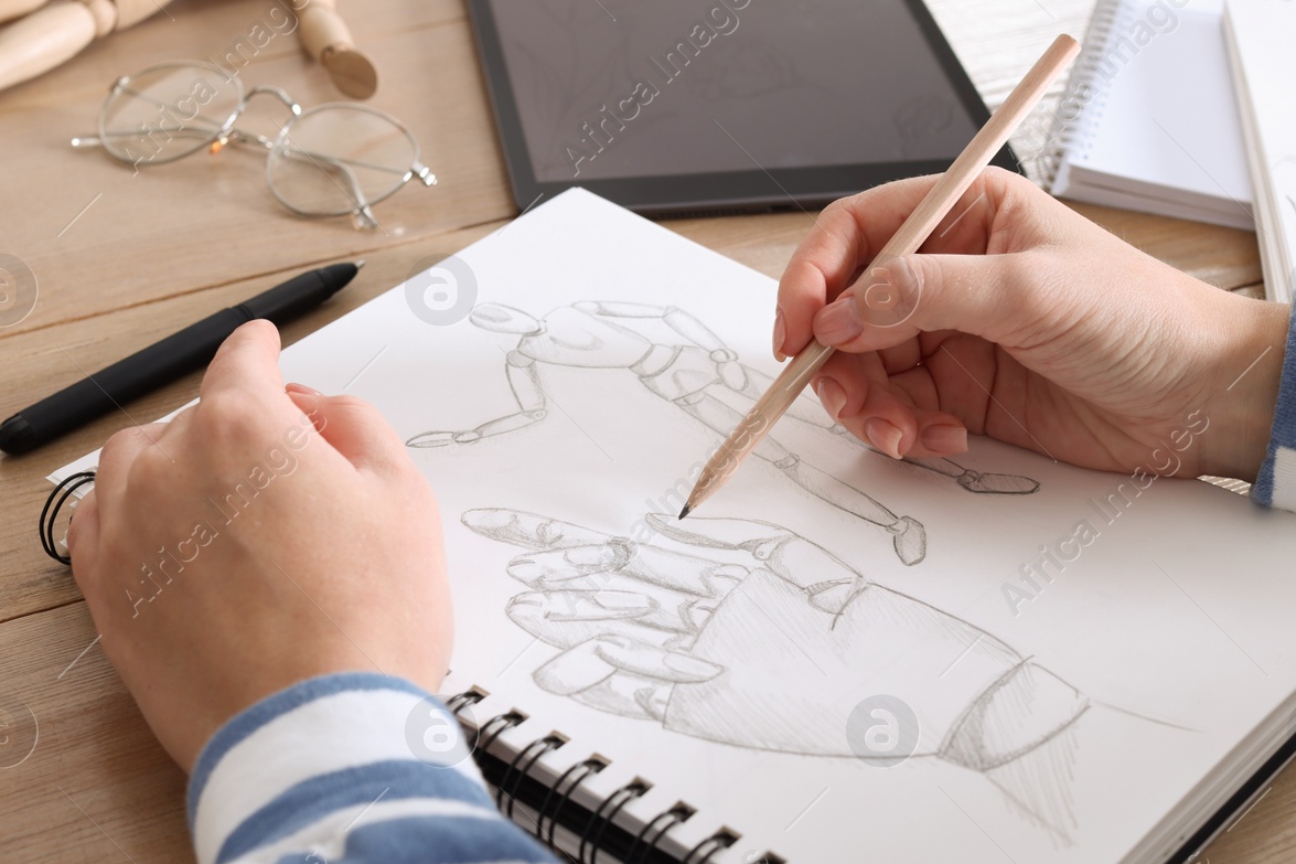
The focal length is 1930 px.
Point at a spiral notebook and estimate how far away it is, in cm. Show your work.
Location: (831, 637)
Endpoints: (291, 361), (1212, 827)
Apparent span = √((1212 - 291)² + (827 - 361)²) = 1032 px
Physical span ≈ 26.6 cm
Depth = focal length · physical span / apparent span = 1930 · 26.6 / 1032 = 49.7 cm
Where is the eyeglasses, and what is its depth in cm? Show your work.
Location: (295, 155)
Endpoints: (107, 102), (436, 179)
Apparent span = √((436 - 107)² + (179 - 102)²) = 338 px
Physical span ≈ 12.0 cm
Depth = focal length · physical span / apparent span = 1930 · 12.0 / 338 = 68.5 cm
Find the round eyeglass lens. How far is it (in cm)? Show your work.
Location: (341, 160)
Endpoints: (266, 173), (416, 144)
Apparent span = √((416 - 266)² + (173 - 144)²) = 153 px
Physical span ≈ 5.4 cm
Depth = focal length · physical span / apparent span = 1930 · 5.4 / 153 = 68.1 cm
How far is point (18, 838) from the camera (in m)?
0.477
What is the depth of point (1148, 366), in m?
0.553
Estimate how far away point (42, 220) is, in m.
0.652
